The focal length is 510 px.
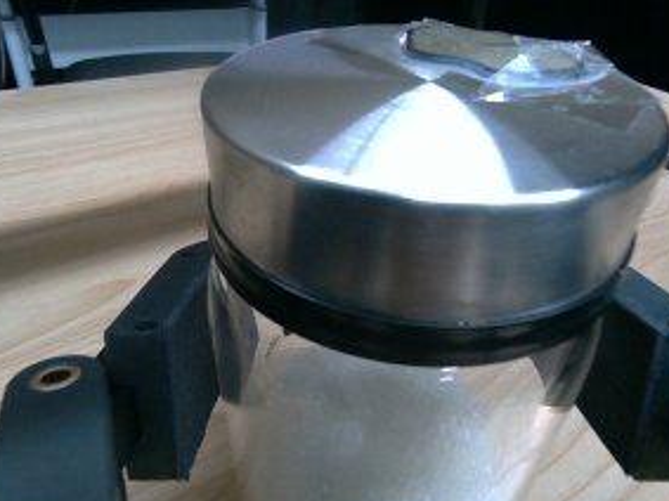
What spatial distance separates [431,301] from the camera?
0.184 feet

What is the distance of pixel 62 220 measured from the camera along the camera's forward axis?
11.49 inches

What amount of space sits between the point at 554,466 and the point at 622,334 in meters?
0.114

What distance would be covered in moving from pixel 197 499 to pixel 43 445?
10.7 cm

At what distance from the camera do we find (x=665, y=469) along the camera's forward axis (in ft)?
0.247

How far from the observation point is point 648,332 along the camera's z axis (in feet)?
0.232

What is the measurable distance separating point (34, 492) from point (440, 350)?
0.145 feet

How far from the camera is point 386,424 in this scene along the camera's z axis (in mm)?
66

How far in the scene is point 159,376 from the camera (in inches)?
2.80

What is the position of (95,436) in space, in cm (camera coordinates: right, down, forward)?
(-2.7, 2.1, 5.7)

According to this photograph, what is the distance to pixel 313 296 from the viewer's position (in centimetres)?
5.9

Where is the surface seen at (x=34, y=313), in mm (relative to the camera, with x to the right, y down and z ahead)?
(-132, 28, 225)

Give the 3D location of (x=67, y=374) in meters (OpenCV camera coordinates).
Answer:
(-0.035, 0.016, 0.068)

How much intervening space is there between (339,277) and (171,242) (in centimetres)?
23.9

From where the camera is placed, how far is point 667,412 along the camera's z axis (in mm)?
72

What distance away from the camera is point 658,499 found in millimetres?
162

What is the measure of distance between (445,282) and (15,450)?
50 mm
